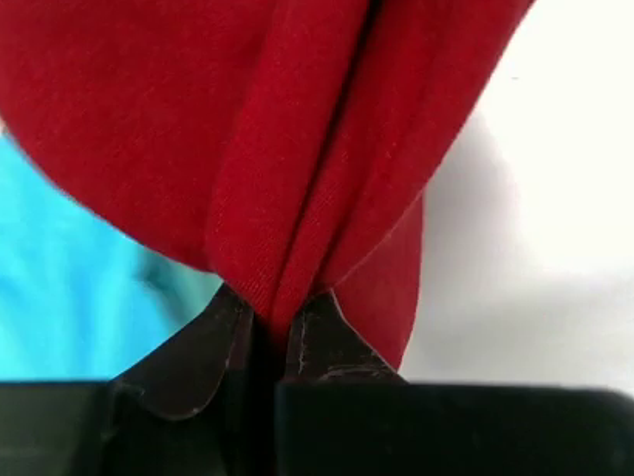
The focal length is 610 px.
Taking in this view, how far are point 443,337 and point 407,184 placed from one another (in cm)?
28.1

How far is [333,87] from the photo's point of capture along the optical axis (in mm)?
119

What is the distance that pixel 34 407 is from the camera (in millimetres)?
34

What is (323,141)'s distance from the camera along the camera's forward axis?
12.2cm

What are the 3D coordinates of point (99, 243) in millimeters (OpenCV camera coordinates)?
(-123, 3, 341)

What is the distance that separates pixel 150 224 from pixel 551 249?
0.964ft

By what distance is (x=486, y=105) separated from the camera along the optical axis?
37.5cm

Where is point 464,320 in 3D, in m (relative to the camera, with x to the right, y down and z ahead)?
(0.092, 0.051, 0.384)

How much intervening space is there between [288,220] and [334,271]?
0.048ft

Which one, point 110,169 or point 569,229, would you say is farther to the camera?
point 569,229

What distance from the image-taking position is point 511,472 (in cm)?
3.2

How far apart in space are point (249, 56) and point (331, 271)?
0.05m

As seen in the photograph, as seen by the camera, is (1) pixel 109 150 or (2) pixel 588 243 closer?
(1) pixel 109 150

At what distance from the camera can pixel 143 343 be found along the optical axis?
0.34 meters

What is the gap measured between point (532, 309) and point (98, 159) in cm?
30.6

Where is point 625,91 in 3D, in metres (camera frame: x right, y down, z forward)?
(0.180, -0.086, 0.353)

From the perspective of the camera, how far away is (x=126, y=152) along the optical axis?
0.433 feet

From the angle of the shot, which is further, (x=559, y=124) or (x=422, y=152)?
(x=559, y=124)

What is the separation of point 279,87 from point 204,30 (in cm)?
2.7

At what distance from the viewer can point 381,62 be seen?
126mm

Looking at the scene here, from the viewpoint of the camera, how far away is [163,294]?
13.34 inches
